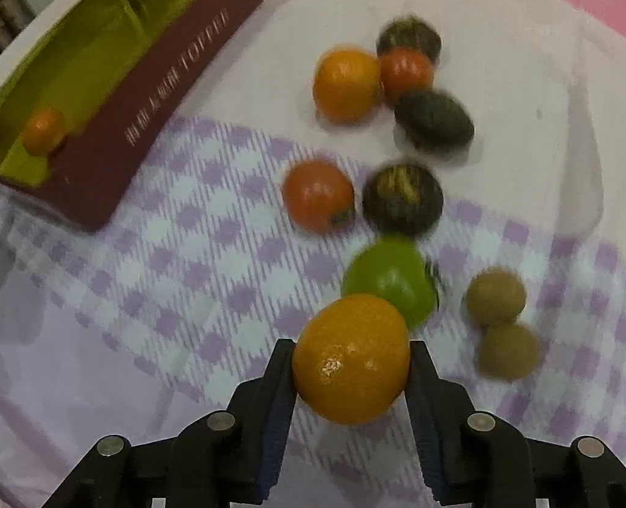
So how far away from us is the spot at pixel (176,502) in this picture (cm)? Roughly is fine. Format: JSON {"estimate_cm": 5}
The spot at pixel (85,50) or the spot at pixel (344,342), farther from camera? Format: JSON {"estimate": "spot at pixel (85,50)"}
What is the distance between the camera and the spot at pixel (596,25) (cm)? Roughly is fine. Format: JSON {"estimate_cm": 20}
